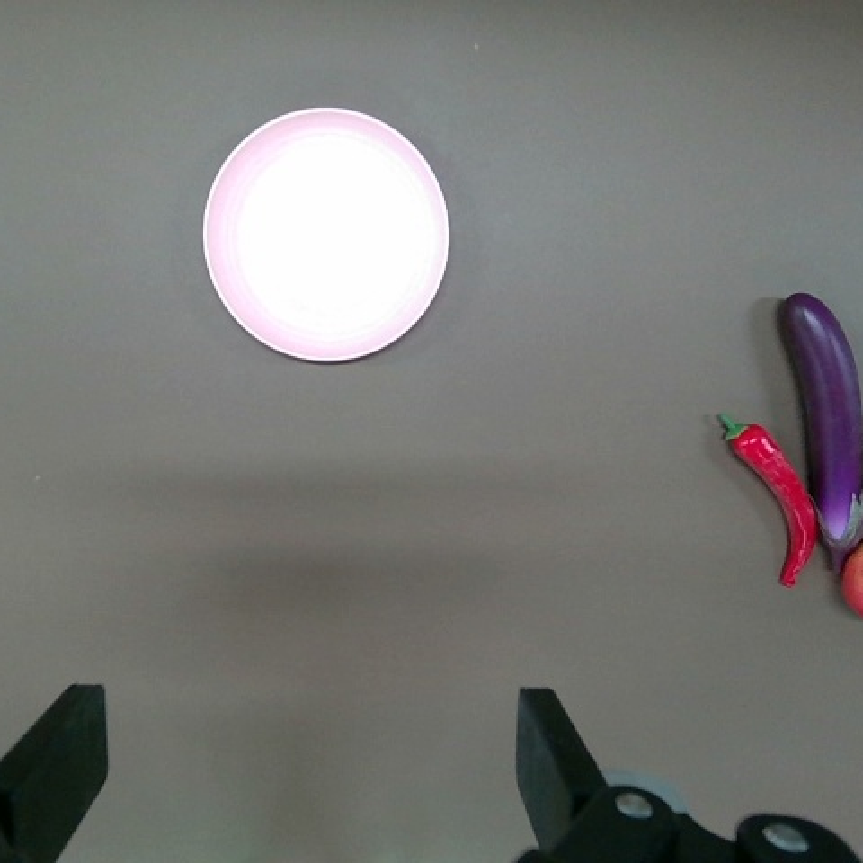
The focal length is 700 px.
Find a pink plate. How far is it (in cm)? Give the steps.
Location: (326, 214)
Endpoints: (238, 146), (414, 323)
Span in the image = √((414 − 238)² + (323 − 146)²) = 250 px
Actual span ≈ 19.8 cm
Depth = focal length × actual span ÷ span in the image = 700 × 19.8 ÷ 250 = 55.4 cm
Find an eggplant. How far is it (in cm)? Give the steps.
Location: (817, 346)
Endpoints: (809, 295), (853, 546)
Span in the image = √((853 − 809)² + (546 − 295)²) = 255 px
Actual span ≈ 22.1 cm
Depth = focal length × actual span ÷ span in the image = 700 × 22.1 ÷ 255 = 60.7 cm
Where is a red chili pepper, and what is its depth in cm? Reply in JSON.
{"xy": [750, 441], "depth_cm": 59.0}
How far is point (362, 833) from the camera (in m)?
0.674
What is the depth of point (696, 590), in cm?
63.4
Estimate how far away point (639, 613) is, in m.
0.637
